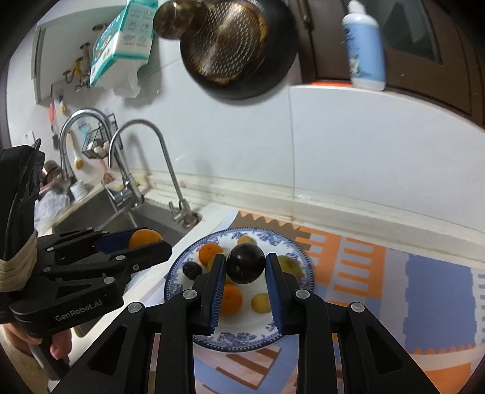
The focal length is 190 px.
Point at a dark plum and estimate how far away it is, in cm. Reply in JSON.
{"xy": [245, 264], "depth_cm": 11.3}
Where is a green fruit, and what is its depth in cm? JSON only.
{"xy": [290, 264], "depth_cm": 22.3}
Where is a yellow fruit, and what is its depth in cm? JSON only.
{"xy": [261, 302], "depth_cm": 20.8}
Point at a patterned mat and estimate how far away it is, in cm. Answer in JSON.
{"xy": [394, 273], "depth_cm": 21.1}
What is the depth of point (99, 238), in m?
0.136
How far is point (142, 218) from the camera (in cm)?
48.3
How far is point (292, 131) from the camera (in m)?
0.282
